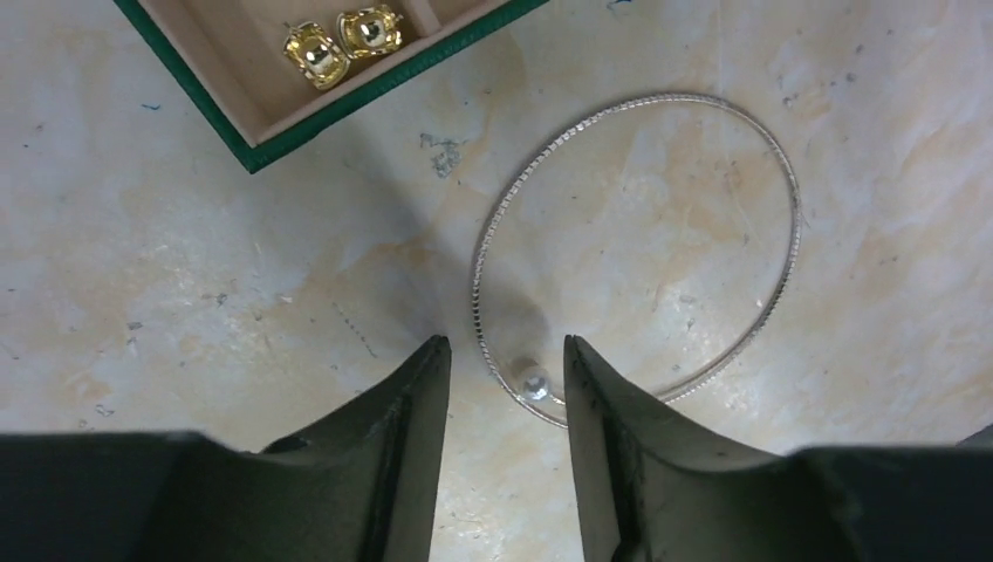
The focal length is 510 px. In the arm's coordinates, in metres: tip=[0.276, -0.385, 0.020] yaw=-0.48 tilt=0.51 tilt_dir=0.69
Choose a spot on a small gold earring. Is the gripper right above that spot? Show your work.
Small gold earring: pixel (367, 26)
Spot straight below the gripper: (499, 334)
Offset right in the picture ~ -0.031 m
Offset up in the picture ~ 0.083 m
Picture right, in the arm's axes = (cos(yaw), sin(yaw)) = (cos(-0.48), sin(-0.48)) = (0.887, -0.462)
Picture up, in the arm's axes = (-sin(yaw), cos(yaw)) = (0.462, 0.887)
Move = offset right * picture right + offset up * picture up = -0.031 * (0.887, -0.462) + 0.083 * (0.462, 0.887) = (0.011, 0.088) m
Goal = tip + move = (0.276, -0.385) + (0.011, 0.088) = (0.287, -0.297) m
Length of the move = sqrt(0.011**2 + 0.088**2) = 0.089 m
Lined up (within 0.02 m)? 0.089 >= 0.02, so no
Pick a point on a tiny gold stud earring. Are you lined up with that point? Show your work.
Tiny gold stud earring: pixel (319, 57)
Spot straight below the gripper: (499, 334)
Offset right in the picture ~ -0.042 m
Offset up in the picture ~ 0.078 m
Picture right, in the arm's axes = (cos(yaw), sin(yaw)) = (cos(-0.48), sin(-0.48)) = (0.887, -0.462)
Picture up, in the arm's axes = (-sin(yaw), cos(yaw)) = (0.462, 0.887)
Move = offset right * picture right + offset up * picture up = -0.042 * (0.887, -0.462) + 0.078 * (0.462, 0.887) = (-0.001, 0.089) m
Goal = tip + move = (0.276, -0.385) + (-0.001, 0.089) = (0.275, -0.296) m
Length of the move = sqrt((-0.001)**2 + 0.089**2) = 0.089 m
Lined up (within 0.02 m)? 0.089 >= 0.02, so no
